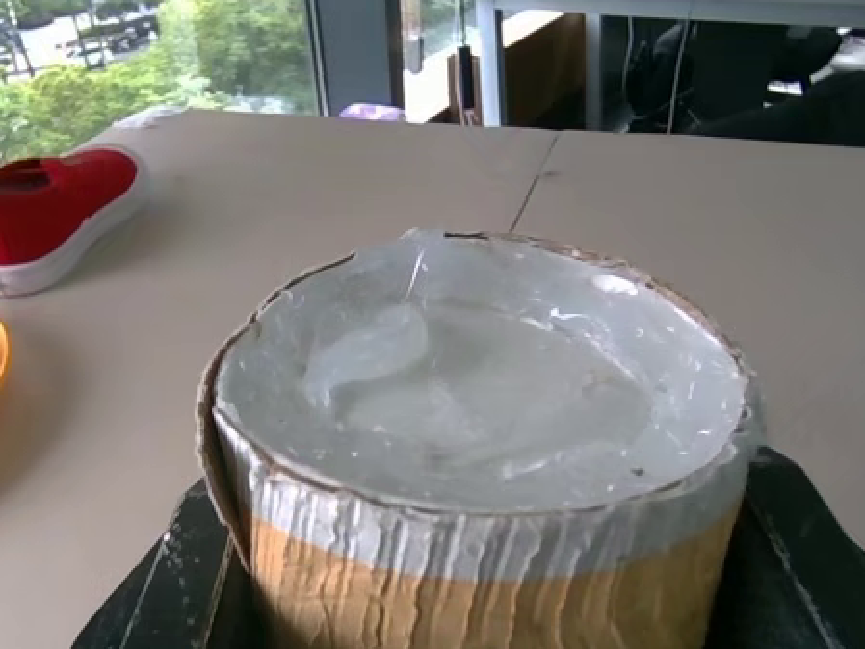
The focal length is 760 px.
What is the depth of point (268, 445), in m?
0.065
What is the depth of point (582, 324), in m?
0.087
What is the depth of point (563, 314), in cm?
8.8
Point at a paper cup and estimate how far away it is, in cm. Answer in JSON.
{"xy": [480, 441], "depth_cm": 6.9}
